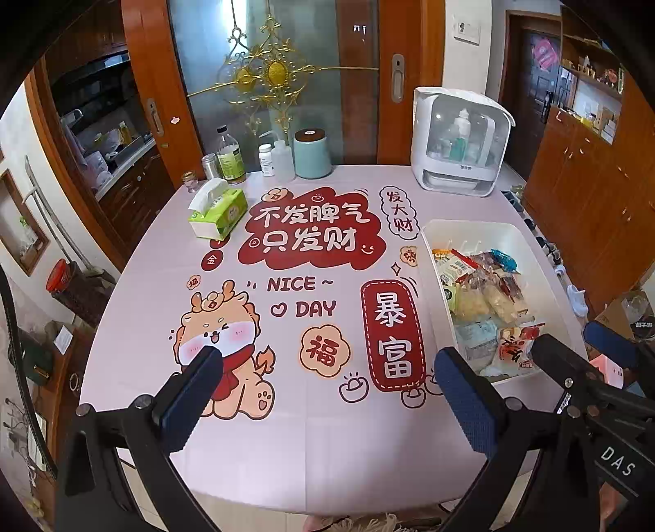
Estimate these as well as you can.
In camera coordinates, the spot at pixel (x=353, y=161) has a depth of 31.8 inches.
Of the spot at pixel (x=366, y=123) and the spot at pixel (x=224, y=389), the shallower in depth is the spot at pixel (x=224, y=389).
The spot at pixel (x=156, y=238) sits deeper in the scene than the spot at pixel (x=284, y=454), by 12.6 inches.
